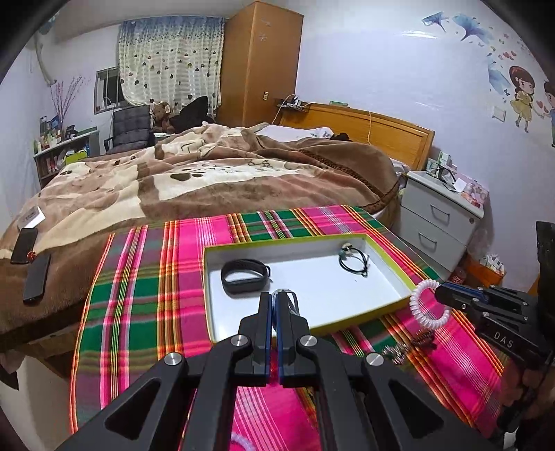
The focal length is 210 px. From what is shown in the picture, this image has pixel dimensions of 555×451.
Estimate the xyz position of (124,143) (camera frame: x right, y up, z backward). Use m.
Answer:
(-1.580, 1.037, -1.641)

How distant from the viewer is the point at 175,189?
650mm

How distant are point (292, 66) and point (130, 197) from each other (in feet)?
6.75

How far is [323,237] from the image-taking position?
345 mm

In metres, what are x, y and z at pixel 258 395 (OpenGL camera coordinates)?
(-0.015, -0.146, -0.165)

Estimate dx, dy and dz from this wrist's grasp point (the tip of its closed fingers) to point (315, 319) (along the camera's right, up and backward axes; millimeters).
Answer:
(50, -60, -117)

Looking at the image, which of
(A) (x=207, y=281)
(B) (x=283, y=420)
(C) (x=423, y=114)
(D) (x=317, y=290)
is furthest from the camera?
(C) (x=423, y=114)

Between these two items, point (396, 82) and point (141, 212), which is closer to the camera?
point (141, 212)

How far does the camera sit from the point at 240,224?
410mm

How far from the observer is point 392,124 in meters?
1.08

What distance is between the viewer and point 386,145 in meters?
1.16

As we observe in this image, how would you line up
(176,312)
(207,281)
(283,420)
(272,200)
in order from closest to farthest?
(283,420) → (176,312) → (207,281) → (272,200)

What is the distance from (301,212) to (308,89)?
1.85m

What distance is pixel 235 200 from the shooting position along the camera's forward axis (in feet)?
2.05

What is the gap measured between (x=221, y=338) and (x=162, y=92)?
2.65 m

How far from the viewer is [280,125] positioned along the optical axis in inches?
77.61

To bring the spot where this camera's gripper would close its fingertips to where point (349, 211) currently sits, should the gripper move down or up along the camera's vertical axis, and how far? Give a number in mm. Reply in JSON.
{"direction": "up", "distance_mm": 114}

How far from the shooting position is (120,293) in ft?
0.77

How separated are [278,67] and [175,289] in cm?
222.0

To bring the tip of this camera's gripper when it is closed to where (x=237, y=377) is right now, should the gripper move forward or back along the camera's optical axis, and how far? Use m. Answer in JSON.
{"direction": "back", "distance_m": 0.065}

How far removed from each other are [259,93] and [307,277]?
2.01 m

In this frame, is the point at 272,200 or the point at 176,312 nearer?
the point at 176,312

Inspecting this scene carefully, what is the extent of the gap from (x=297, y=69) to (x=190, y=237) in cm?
224.0

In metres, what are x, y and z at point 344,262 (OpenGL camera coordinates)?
(0.116, -0.033, -0.341)

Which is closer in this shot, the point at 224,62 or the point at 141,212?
the point at 141,212

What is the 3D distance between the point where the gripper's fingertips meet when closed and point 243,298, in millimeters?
142

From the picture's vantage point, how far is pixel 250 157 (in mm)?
1070
